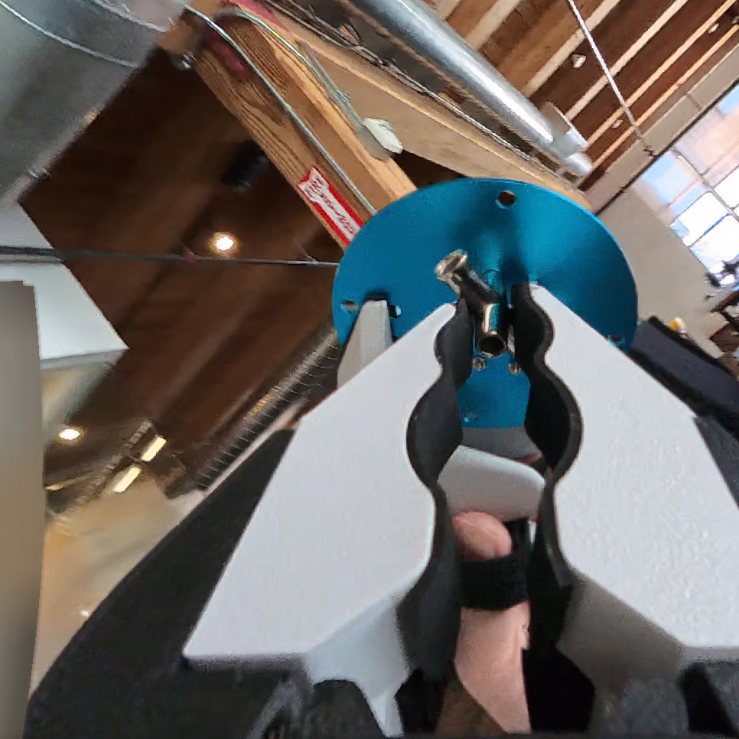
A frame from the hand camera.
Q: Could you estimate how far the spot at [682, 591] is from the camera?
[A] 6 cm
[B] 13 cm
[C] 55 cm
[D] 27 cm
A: [A] 6 cm
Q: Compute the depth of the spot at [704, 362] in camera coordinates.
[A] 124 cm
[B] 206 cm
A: [A] 124 cm
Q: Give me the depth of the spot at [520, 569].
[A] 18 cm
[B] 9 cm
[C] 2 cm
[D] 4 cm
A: [A] 18 cm
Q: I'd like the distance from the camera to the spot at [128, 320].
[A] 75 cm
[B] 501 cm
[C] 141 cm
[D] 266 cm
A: [B] 501 cm
